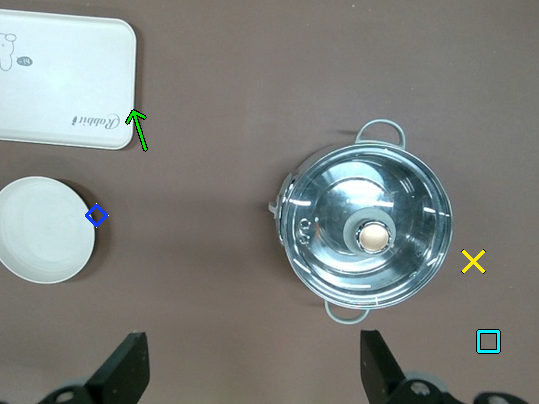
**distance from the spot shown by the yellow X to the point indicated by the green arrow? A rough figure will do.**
Around 662 mm

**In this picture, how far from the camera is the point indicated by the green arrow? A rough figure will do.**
Around 642 mm

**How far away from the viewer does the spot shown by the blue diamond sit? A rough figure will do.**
Around 671 mm

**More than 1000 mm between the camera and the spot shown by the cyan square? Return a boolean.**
False

